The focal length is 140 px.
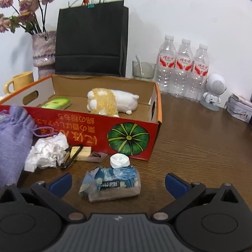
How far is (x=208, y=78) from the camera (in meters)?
0.444

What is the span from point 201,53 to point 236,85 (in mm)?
216

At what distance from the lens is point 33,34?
0.404 metres

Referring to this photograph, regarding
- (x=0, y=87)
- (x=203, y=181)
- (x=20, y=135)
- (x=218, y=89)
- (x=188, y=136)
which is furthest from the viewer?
(x=0, y=87)

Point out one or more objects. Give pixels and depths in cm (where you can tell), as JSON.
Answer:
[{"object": "green packet", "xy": [56, 102], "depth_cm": 32.9}, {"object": "black clip", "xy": [78, 153], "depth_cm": 20.6}, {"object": "glass", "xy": [143, 69]}, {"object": "red cardboard box", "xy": [83, 126], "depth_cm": 20.3}, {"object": "tin", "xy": [241, 110], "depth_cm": 42.8}, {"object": "plush toy", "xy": [107, 101], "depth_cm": 30.7}]

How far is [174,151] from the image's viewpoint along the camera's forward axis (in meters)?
0.250

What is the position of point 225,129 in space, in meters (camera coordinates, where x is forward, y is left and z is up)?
(0.353, -0.296, -0.003)

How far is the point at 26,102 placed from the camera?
1.018 ft

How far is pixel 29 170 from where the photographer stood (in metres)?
0.163

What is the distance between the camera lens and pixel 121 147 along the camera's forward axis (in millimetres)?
213

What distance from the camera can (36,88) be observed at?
341 millimetres

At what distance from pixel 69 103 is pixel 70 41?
253mm

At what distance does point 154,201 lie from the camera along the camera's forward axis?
163mm

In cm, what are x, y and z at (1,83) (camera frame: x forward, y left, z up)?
(71.4, 88.7, 33.6)

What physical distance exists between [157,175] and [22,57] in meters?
0.880

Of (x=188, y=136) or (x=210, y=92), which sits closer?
(x=188, y=136)

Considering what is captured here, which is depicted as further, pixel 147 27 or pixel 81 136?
pixel 147 27

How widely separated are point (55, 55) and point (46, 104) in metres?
0.256
